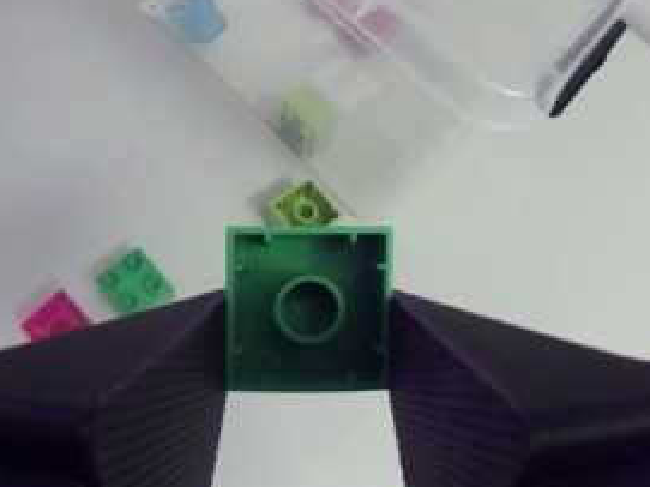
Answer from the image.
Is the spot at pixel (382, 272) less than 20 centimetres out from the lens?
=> yes
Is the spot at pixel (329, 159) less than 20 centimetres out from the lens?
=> no
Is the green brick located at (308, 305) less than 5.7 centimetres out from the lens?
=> no
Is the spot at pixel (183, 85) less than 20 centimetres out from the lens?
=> no
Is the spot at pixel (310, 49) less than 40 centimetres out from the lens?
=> yes
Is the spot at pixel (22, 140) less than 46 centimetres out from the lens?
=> yes
